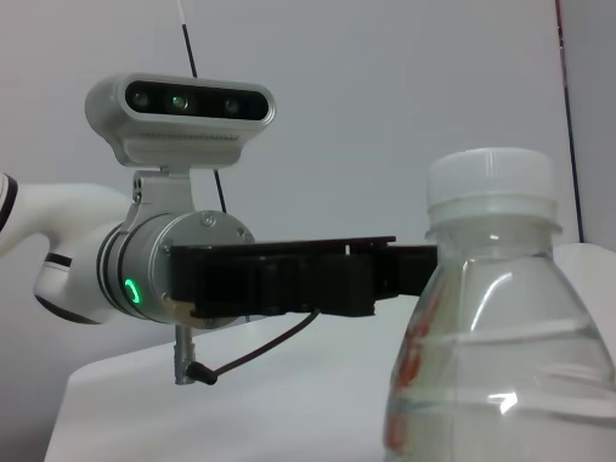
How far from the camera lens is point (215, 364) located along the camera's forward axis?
2.355 feet

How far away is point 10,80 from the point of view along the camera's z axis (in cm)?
74.8

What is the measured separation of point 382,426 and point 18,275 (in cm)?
43.6

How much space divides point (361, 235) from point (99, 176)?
295mm

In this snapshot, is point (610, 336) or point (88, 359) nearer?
point (610, 336)

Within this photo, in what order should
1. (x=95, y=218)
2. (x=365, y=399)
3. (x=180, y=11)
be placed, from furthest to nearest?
(x=180, y=11)
(x=365, y=399)
(x=95, y=218)

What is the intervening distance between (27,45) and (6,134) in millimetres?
92

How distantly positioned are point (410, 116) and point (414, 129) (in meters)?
0.016

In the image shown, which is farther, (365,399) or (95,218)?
(365,399)

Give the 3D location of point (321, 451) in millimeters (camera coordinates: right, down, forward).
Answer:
(10, 157, 531)

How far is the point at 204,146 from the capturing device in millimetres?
369

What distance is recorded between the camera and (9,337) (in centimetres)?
79.3

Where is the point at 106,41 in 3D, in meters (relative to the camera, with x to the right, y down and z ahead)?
(-0.206, -0.193, 0.755)

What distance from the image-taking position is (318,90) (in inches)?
31.45

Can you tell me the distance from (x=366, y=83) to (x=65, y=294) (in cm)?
46.2

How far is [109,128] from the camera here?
342 millimetres

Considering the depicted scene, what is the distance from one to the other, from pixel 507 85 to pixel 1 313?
0.602m

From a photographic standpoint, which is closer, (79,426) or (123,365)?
(79,426)

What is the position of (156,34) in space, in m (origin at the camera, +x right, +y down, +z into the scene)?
(-0.157, -0.203, 0.761)

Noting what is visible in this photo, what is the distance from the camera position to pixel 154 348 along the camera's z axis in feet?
2.587

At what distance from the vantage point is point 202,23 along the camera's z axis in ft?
2.510

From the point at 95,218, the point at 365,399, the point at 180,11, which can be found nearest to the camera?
the point at 95,218

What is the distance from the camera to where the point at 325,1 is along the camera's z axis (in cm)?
77.8
